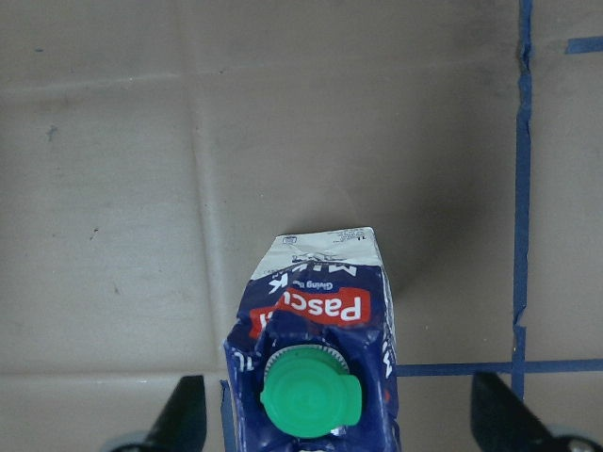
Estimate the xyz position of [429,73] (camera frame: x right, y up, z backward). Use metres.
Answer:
(0.089, 0.108, -0.308)

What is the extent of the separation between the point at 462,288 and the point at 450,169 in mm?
92

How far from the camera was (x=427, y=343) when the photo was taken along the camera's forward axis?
0.347 m

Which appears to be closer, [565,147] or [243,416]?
[243,416]

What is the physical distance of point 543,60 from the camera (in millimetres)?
300

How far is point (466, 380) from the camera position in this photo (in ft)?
1.150

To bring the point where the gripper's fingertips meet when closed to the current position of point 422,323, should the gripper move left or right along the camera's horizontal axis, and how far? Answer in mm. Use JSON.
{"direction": "right", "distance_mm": 82}

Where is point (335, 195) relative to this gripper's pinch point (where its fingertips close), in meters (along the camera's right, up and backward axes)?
(0.013, 0.082, -0.170)

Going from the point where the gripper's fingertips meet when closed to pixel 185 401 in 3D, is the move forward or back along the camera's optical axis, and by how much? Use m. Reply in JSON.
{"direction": "back", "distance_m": 0.034}

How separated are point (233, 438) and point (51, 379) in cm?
16.7

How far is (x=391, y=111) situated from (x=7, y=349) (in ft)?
1.242

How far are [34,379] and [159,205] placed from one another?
19.8 centimetres

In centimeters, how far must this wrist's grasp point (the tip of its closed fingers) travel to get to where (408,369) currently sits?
21.4

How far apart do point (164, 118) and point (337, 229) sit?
155mm

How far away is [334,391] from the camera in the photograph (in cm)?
15.1

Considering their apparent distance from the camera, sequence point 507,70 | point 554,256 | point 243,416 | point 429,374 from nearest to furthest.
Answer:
1. point 243,416
2. point 507,70
3. point 554,256
4. point 429,374

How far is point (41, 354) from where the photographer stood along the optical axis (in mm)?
377

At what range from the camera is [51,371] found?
37.9 centimetres

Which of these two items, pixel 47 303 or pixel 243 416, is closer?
pixel 243 416

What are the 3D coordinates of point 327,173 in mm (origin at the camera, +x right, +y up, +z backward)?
(18, 40, -328)

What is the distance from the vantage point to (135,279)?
0.356 meters

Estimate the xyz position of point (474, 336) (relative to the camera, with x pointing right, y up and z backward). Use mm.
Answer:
(135, -86, -343)

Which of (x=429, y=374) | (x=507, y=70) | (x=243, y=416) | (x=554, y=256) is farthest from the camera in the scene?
(x=429, y=374)

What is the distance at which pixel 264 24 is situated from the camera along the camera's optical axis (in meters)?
0.310

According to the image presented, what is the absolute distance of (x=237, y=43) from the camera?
0.315 m

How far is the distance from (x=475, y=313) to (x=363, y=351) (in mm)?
216

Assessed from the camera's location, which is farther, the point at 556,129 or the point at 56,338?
the point at 56,338
